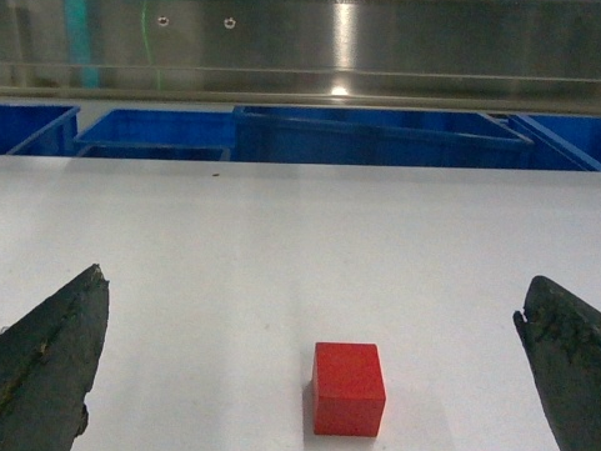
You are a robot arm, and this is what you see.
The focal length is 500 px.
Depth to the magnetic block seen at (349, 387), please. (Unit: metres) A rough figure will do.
0.26 metres
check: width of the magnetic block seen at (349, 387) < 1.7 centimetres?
no
